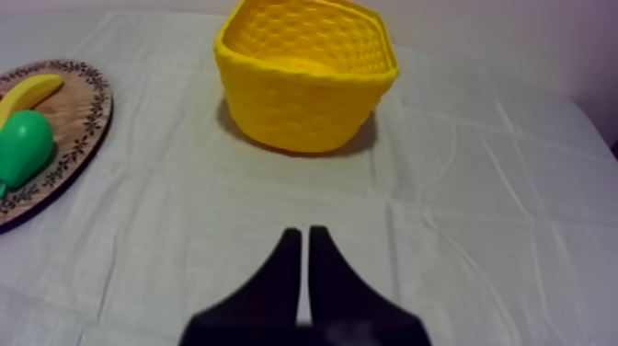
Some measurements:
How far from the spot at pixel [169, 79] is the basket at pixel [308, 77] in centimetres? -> 23.4 cm
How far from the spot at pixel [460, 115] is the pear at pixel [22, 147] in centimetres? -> 55.5 cm
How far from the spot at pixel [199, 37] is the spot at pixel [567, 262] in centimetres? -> 61.0 cm
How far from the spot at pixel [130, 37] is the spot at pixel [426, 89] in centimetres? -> 48.0 cm
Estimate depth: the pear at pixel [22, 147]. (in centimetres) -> 25.6 cm
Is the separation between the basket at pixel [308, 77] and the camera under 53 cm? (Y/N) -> Y
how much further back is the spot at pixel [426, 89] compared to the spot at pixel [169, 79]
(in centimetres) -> 9.8 cm
